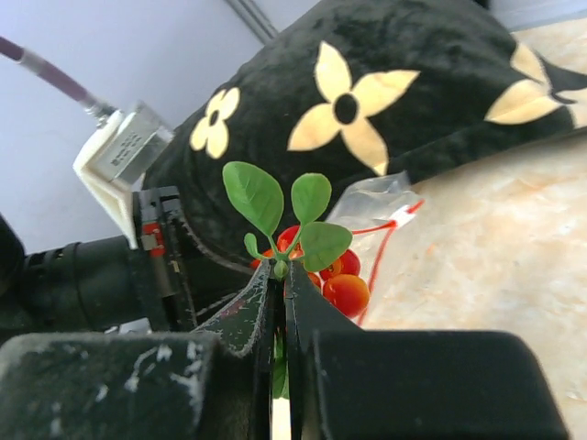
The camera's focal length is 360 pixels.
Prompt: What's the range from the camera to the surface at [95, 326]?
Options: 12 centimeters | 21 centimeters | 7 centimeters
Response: 21 centimeters

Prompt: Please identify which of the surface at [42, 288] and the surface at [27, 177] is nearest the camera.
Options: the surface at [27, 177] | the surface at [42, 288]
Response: the surface at [42, 288]

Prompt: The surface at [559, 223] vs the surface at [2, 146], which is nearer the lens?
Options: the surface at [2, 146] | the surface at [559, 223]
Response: the surface at [559, 223]

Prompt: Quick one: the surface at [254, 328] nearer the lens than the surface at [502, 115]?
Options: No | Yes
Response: Yes

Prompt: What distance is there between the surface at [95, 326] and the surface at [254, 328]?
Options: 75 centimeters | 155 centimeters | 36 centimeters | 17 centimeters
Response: 17 centimeters

